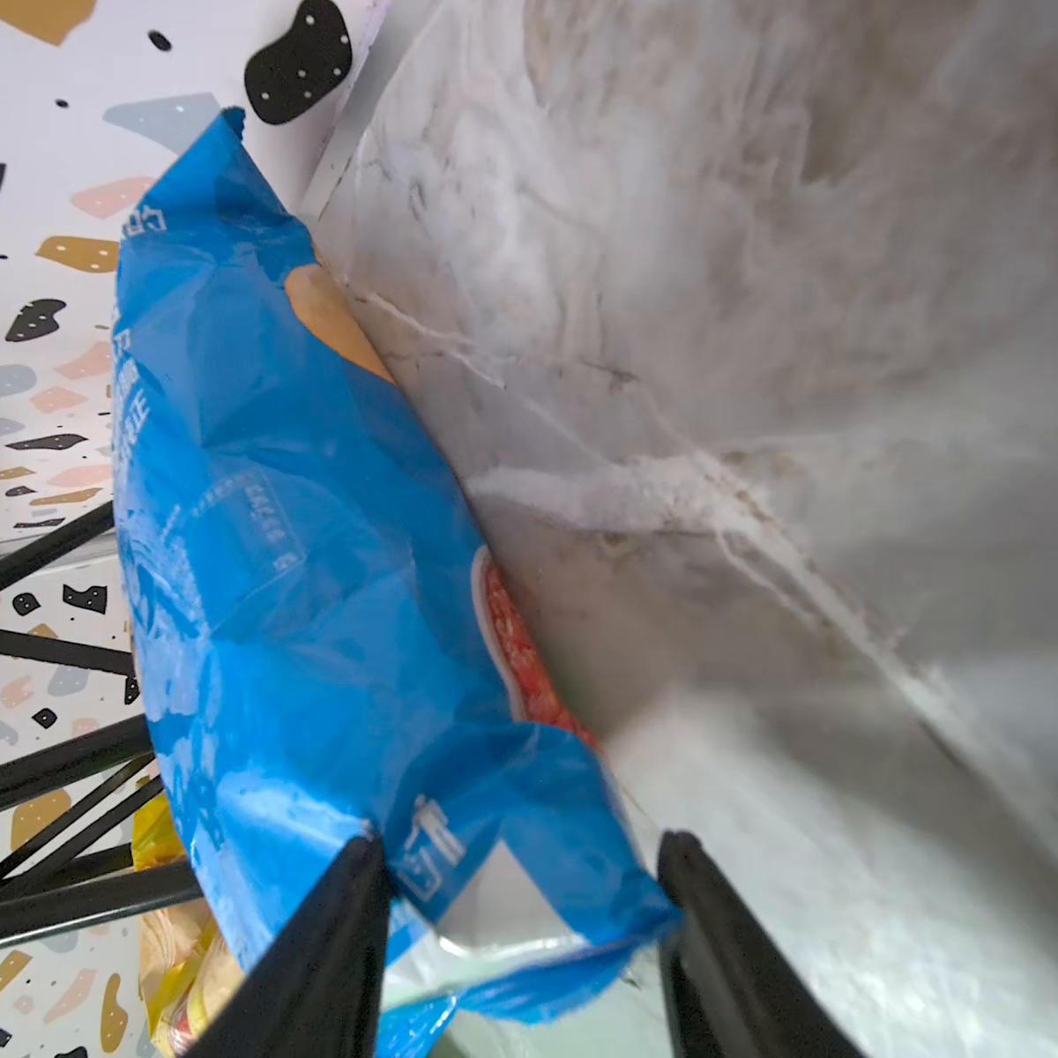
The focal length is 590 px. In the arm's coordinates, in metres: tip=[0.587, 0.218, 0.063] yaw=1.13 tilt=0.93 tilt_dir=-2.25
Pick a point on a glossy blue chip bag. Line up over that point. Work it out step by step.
Glossy blue chip bag: pixel (285, 550)
Going straight down, the gripper lands at: (527, 863)
Error right in the picture ≈ -0.051 m
Error up in the picture ≈ 0.039 m
Picture right, in the arm's axes = (cos(yaw), sin(yaw)) = (cos(1.13), sin(1.13)) = (0.427, 0.904)
Picture up, in the arm's axes = (-sin(yaw), cos(yaw)) = (-0.904, 0.427)
Move = error right · picture right + error up · picture up = -0.051 · (0.427, 0.904) + 0.039 · (-0.904, 0.427) = (-0.057, -0.029) m
Target = tip + move = (0.587, 0.218) + (-0.057, -0.029) = (0.530, 0.189) m
Length of the move = √((-0.057)² + (-0.029)²) = 0.064 m
Lined up already (within 0.02 m)? 0.064 ≥ 0.02, so no
